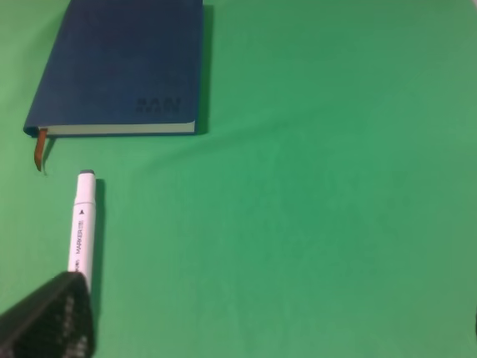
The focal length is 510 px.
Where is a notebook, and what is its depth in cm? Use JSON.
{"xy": [121, 74], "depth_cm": 51.4}
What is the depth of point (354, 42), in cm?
58.4
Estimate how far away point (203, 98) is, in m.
0.519
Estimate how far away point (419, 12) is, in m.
0.624
